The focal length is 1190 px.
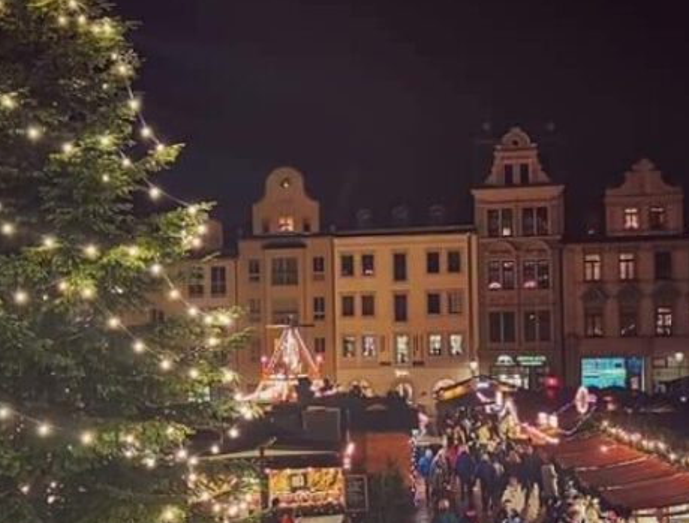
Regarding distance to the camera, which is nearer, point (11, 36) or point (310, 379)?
point (11, 36)

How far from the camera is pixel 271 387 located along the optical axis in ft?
117

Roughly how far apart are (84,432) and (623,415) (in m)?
15.4

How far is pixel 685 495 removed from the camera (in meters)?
18.5

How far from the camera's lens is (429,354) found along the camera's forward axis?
64648mm

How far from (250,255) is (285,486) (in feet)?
137

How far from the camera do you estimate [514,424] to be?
37.2 m

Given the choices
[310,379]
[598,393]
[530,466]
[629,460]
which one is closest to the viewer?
[629,460]

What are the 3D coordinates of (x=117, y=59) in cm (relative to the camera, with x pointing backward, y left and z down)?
(-1546, 293, -259)

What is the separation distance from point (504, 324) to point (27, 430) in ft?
166

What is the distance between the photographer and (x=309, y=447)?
84.4 feet

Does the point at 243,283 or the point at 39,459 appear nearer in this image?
the point at 39,459

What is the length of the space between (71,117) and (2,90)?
1027 mm

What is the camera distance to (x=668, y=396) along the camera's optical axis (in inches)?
1306

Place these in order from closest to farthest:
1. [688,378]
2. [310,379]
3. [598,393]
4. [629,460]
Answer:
1. [629,460]
2. [598,393]
3. [310,379]
4. [688,378]

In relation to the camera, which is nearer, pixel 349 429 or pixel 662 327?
pixel 349 429

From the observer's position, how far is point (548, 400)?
36874 mm

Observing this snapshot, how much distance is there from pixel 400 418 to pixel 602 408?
5175 mm

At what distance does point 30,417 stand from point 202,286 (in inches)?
2104

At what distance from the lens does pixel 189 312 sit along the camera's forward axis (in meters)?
15.9

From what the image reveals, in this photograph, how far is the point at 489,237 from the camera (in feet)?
209

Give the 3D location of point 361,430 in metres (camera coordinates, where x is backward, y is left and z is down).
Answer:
(-29.89, -0.43, 4.27)

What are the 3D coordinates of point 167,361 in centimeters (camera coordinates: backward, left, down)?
(-1522, 228, 129)
